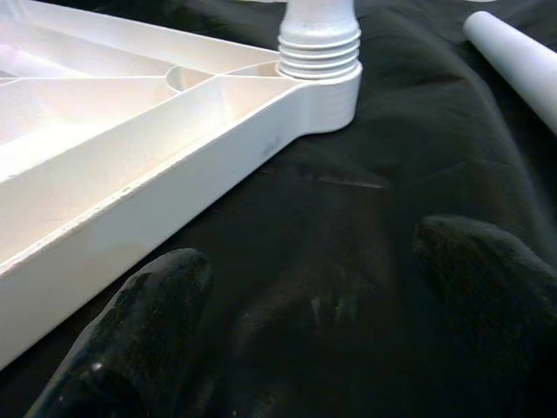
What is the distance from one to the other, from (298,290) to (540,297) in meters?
0.07

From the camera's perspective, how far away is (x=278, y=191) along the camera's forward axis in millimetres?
167

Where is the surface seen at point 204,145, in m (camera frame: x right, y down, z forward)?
(-0.028, -0.022, 0.133)

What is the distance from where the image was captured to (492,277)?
6.9 centimetres

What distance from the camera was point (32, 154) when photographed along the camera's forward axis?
192 mm

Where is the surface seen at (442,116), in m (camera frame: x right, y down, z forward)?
(0.087, -0.047, 0.187)

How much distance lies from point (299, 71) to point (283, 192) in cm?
6.3

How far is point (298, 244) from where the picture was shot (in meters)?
0.14

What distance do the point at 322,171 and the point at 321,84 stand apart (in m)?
0.04

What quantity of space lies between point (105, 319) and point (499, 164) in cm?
15.4

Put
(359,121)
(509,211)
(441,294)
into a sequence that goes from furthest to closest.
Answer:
1. (359,121)
2. (509,211)
3. (441,294)

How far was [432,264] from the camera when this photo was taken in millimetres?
91

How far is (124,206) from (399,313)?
0.10 m

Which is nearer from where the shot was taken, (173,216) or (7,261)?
(7,261)

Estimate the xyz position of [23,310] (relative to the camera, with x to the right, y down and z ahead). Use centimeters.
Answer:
(-7.5, 3.1, 10.3)

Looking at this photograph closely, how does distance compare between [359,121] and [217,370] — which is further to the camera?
[359,121]

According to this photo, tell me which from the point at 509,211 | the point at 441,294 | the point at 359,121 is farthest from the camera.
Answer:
the point at 359,121

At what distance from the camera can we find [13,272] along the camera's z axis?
0.311ft

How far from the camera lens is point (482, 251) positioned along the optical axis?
73mm

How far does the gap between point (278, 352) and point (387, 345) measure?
3.4cm

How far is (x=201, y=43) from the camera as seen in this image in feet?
0.75

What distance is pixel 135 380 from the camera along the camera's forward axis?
0.06 metres
